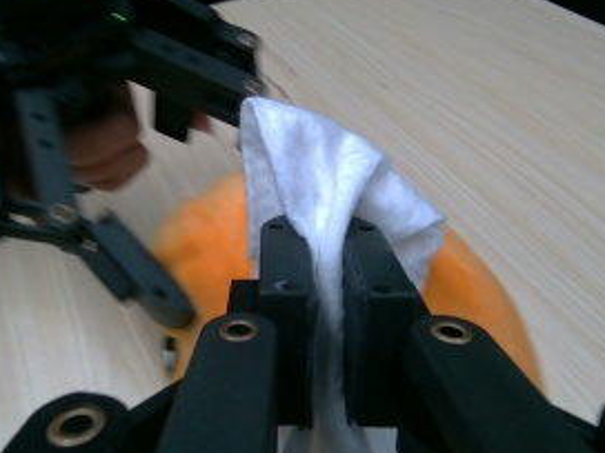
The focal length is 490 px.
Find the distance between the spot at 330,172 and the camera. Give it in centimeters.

11.6 cm

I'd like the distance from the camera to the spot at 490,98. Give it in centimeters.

40.5 cm

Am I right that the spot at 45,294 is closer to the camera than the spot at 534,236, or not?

yes

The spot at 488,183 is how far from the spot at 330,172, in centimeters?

25.0 cm

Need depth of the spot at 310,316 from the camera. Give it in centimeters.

7.7 cm

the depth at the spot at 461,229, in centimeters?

30.5 cm

